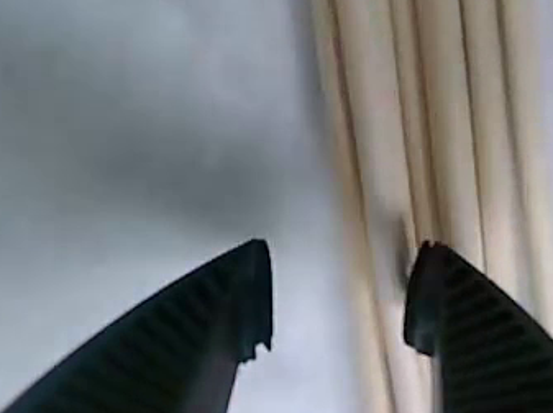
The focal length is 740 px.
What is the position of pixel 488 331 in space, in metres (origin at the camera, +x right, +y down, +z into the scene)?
(0.031, 0.018, 0.109)

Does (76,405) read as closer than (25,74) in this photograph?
Yes

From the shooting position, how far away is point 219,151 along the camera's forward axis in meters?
0.147

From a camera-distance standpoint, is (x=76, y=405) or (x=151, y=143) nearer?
(x=76, y=405)

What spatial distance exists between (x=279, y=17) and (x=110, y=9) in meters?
0.032

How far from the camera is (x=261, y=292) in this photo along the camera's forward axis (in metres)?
0.128

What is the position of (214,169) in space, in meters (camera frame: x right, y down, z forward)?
(-0.012, -0.007, 0.148)

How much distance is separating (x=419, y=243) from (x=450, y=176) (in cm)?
1.6

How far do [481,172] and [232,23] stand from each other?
0.060 m

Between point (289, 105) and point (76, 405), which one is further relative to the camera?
point (289, 105)

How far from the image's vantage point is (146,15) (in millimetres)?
139

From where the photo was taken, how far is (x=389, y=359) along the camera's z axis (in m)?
0.160

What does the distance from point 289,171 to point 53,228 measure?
4.8cm

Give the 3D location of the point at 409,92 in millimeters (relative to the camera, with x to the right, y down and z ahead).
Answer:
(27, -23, 148)

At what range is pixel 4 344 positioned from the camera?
0.501 feet

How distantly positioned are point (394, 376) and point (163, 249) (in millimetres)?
56

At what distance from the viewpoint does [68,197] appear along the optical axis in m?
0.146

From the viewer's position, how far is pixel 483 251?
6.14 inches

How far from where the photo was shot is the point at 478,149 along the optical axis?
152 mm

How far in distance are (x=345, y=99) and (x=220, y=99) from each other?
0.082 ft

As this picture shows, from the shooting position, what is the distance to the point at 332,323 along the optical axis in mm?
159
